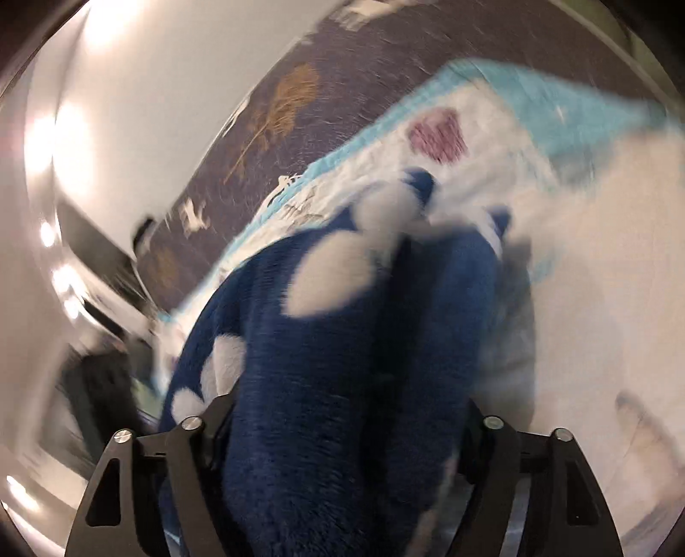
distance from camera to the point at (251, 251) (mm)?
493 millimeters
For this image, determine the depth of the point at (367, 89). Report lengths in mm.
368 millimeters
Estimate the camera's range to the point at (556, 287). Report lengths in mm.
98 millimeters
What's the camera depth reading for the point at (531, 126) (mm)?
200 millimeters
What's the distance from my viewpoint to the point at (480, 189) (mm)?
246 millimeters
depth from camera for the point at (180, 131)
Report lengths in mm.
751 millimeters
i need the depth for the point at (156, 292)
Report lengths in mm.
1090 millimeters
